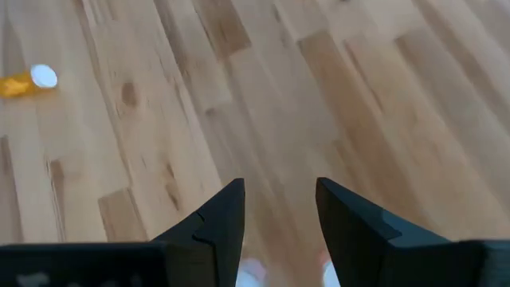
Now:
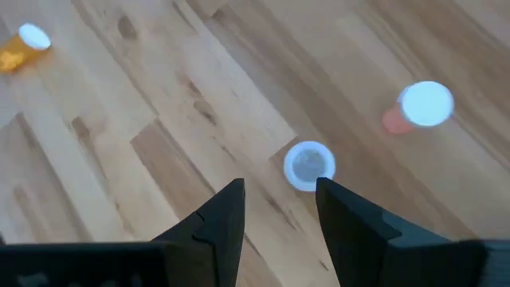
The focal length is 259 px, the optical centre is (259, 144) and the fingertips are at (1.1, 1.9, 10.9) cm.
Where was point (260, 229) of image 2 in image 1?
out of view
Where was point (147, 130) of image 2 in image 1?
[117, 194]
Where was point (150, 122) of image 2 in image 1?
[122, 188]
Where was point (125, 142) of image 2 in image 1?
[93, 198]
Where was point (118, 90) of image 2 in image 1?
[103, 148]
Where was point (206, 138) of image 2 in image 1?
[167, 220]
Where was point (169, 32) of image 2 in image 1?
[164, 111]
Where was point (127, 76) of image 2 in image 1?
[115, 138]
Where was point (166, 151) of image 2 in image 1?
[128, 220]
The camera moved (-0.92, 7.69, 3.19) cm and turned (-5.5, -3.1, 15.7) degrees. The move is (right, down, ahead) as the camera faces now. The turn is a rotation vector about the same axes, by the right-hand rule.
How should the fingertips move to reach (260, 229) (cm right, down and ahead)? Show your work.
Same point in image 1: out of view, so can't triangulate
Depth by eye ≈ 22.1 cm
Right of the camera = (x - centre x) * depth / focal length = (260 - 259) * 22.1 / 259 = 0.1 cm
Down from the camera = (y - centre y) * depth / focal length = (229 - 144) * 22.1 / 259 = 7.3 cm
Offset = (right, down, depth) - fingertips = (0.1, 7.3, 22.1) - (1.1, 1.9, 10.9) = (-1.0, 5.4, 11.2) cm
Between the fingers? no
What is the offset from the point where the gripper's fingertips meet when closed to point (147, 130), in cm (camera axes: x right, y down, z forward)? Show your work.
Same point in image 1: (117, 194)
Lens distortion: small
Corrected for the turn = (117, 194) rotated by (5.5, 3.1, -15.7) degrees = (152, 201)
Shift in y = 201 - 130 = 71 px
Pixels from centre = 201 - 144 = 57 px
Depth = (focal length * move down - pixels from centre * move ahead) / shift = (259 * 7.69 - 57 * 3.19) / 71 = (1991.71 - 181.83) / 71 = 1809.88 / 71 = 25.5 cm
Right of the camera ≈ -11.2 cm
Down from the camera ≈ -1.4 cm
Offset = (right, down, depth) - fingertips = (-11.2, -1.4, 25.5) - (1.1, 1.9, 10.9) = (-12.3, -3.3, 14.6) cm
Between the fingers? no
